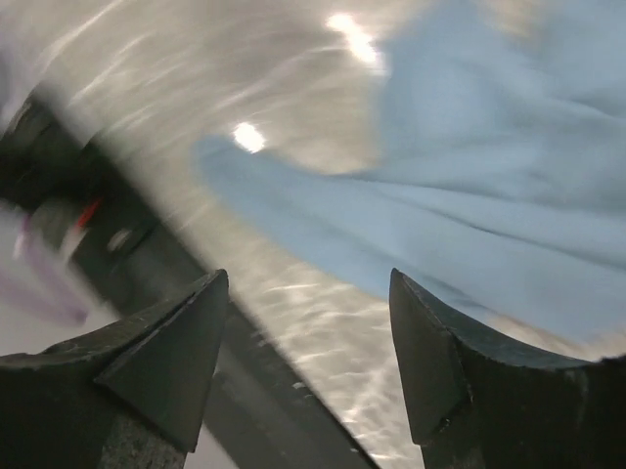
> So which is further, point (15, 55) or the blue cloth at (489, 225)? Use a full sentence.
Of point (15, 55) and the blue cloth at (489, 225), the one sitting further away is point (15, 55).
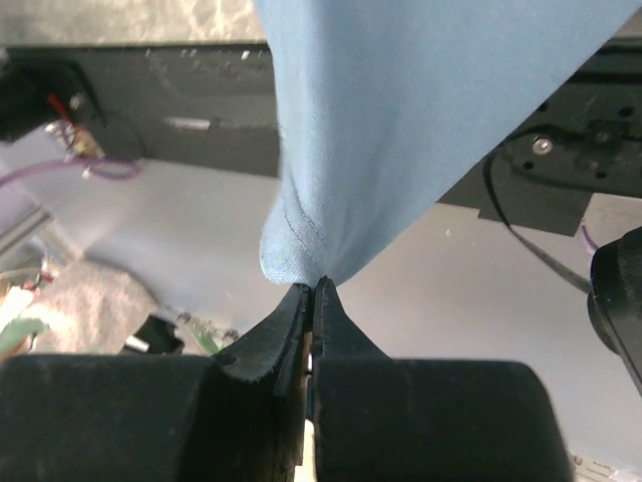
> So which is further, point (287, 268) or point (83, 303)? Use a full sentence.
Of point (287, 268) and point (83, 303), the one sitting further away is point (83, 303).
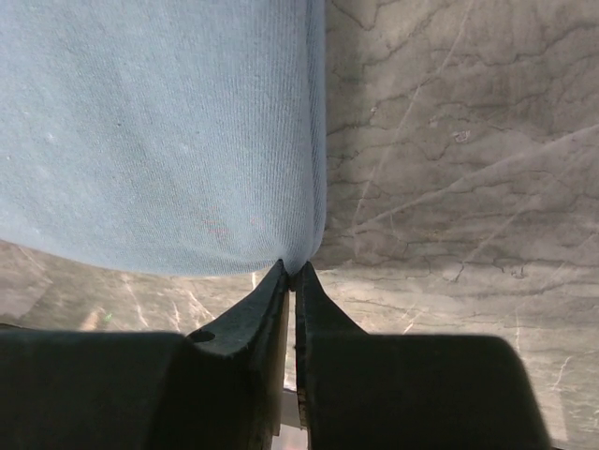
> So which is further, the teal t-shirt at (160, 122) or point (12, 315)? Use a full sentence.
Of the teal t-shirt at (160, 122) and point (12, 315), the one sitting further away is point (12, 315).
